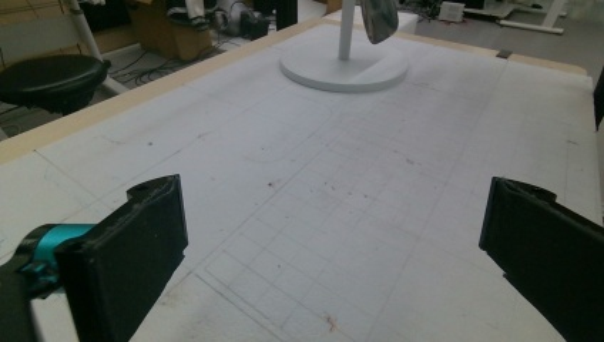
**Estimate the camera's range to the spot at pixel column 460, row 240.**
24.8 cm

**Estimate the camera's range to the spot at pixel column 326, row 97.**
43.1 cm

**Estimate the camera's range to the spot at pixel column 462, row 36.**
270.7 cm

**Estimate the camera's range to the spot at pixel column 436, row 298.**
21.1 cm

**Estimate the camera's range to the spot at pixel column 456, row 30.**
282.6 cm

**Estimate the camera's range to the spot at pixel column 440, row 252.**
24.0 cm

